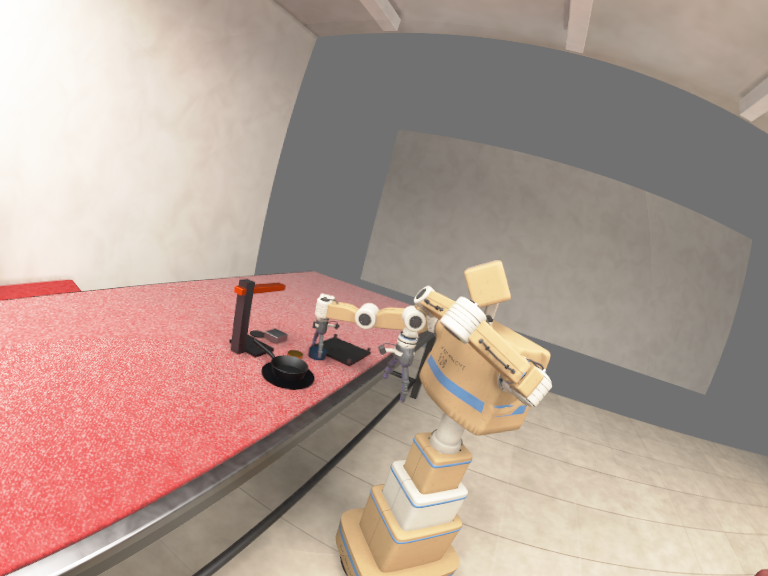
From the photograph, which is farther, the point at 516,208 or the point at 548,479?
the point at 516,208

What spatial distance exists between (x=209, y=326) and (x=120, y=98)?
2.349m

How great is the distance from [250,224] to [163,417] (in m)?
3.661

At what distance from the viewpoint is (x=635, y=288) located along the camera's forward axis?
6.178 m

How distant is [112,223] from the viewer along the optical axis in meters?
2.398

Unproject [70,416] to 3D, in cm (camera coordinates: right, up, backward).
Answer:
(-92.7, -38.0, -65.2)

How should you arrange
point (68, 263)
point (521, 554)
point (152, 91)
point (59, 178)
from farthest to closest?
1. point (152, 91)
2. point (68, 263)
3. point (59, 178)
4. point (521, 554)

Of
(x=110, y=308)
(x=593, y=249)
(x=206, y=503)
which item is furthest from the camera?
(x=593, y=249)

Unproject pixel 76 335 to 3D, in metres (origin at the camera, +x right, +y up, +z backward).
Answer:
(-1.318, -0.204, -1.031)

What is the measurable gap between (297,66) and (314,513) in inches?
189.51

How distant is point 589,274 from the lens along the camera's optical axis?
6.602 meters

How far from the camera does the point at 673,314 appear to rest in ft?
19.050

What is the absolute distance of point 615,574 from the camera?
4.070 feet

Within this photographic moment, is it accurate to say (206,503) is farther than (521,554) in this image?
No

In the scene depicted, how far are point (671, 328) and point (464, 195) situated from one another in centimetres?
590.9

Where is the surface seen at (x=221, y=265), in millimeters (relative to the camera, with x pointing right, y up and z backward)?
(-2013, 279, -3891)

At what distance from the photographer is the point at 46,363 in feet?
2.572

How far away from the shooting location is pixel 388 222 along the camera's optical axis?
8360 mm

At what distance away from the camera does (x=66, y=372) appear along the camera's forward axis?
80.7cm

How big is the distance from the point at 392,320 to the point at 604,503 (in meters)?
2.456

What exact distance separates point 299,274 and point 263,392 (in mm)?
2249

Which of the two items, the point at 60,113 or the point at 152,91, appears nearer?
the point at 60,113

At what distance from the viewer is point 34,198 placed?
160.6 centimetres
